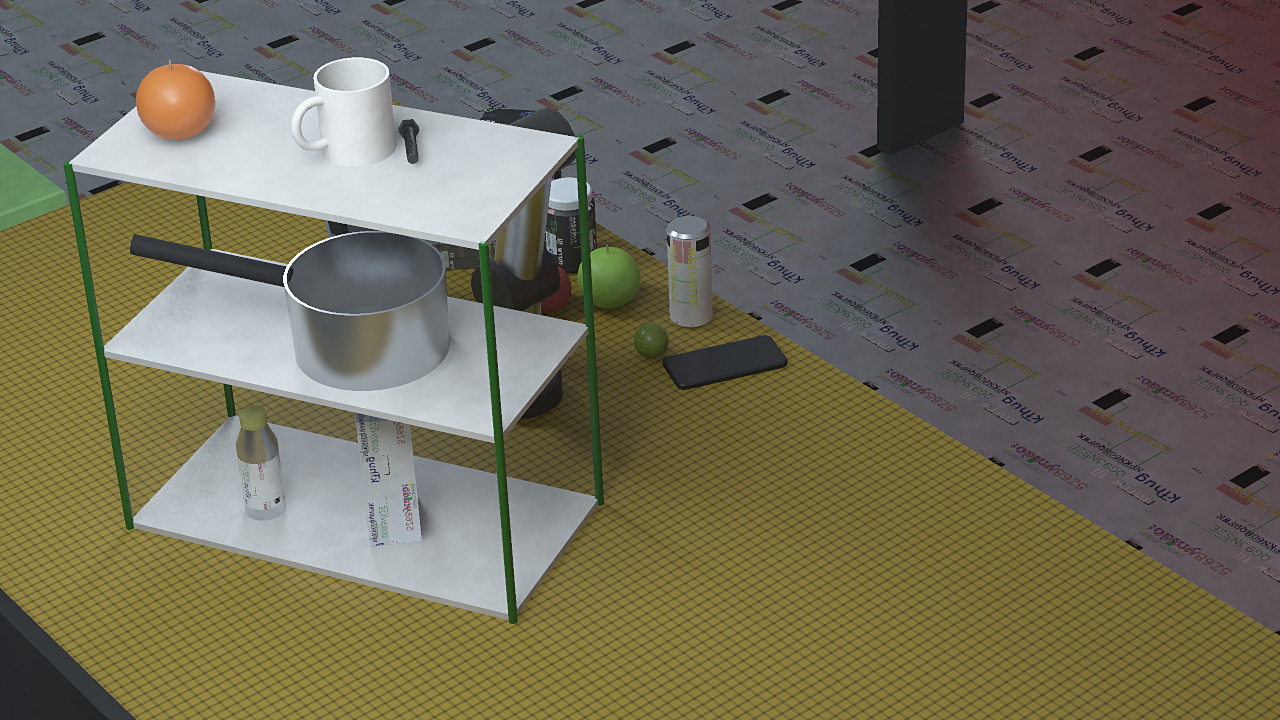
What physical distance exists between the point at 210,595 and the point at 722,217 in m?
2.217

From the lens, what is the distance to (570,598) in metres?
2.963

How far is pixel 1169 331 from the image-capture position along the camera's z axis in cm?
468.4

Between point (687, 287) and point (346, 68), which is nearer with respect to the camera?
point (346, 68)

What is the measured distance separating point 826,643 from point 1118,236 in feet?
7.316

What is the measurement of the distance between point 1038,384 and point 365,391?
6.322 feet

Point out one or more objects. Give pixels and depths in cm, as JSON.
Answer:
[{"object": "mug", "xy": [350, 113], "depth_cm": 278.3}, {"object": "bottle", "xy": [259, 466], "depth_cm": 304.8}]

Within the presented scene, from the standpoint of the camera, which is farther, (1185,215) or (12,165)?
(1185,215)

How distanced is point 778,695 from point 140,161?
0.852m

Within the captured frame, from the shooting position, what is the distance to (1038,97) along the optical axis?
540.0 cm

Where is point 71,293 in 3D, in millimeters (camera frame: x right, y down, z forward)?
(-724, -85, 3526)

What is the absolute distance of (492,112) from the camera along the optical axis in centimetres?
353.3

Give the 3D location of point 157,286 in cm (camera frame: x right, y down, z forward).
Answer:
(-61.6, -9.4, 353.2)

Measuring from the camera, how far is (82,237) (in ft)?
9.478

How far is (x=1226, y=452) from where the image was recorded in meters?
4.384

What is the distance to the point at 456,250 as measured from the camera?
3523 millimetres

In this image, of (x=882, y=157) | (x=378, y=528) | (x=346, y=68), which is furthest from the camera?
(x=882, y=157)

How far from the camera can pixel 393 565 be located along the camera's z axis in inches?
118.50
